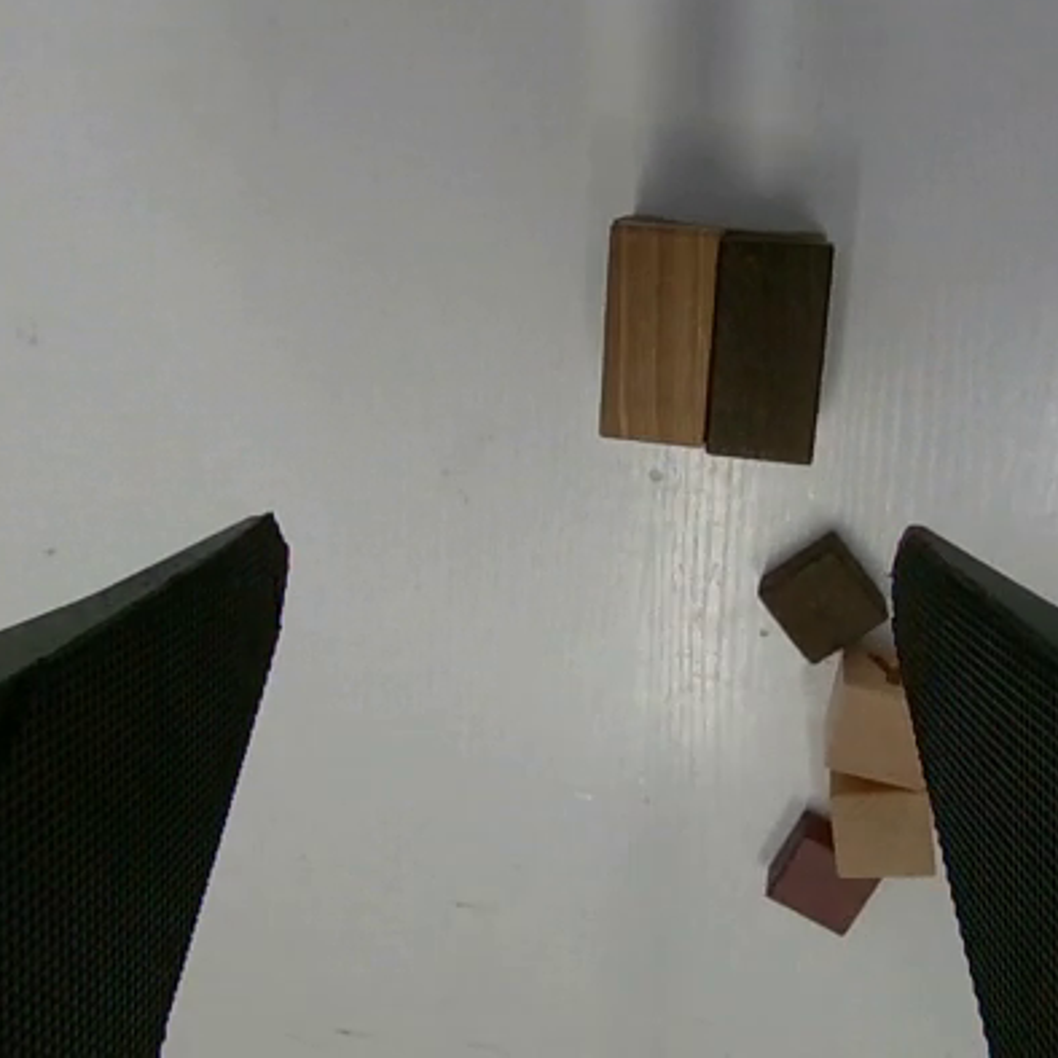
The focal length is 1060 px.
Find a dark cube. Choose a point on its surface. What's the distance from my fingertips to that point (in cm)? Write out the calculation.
Where the fingertips would meet: pixel (582, 545), depth: about 14.9 cm
Dark cube: pixel (823, 594), depth: about 32.5 cm
Ahead = object depth - fingertip depth = 32.5 - 14.9 = 17.6 cm
Right of the fingertips: about 6.7 cm
Down from the fingertips: about 3.6 cm
Total distance = sqrt(ahead^2 + right^2 + down^2) = sqrt(17.6^2 + 6.7^2 + 3.6^2) = 19.2 cm
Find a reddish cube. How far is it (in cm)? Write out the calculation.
Location: (817, 874)
Edge pixels: (779, 846), (866, 898)
Size in the image = sqrt((866 - 779)^2 + (898 - 846)^2) = 101 px
Physical size: about 3.3 cm
Depth = focal length * physical size / size in the image = 1060 * 3.3 / 101 = 34.6 cm
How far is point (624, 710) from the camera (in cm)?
36.4
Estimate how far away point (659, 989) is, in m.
0.389
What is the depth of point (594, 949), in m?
0.391
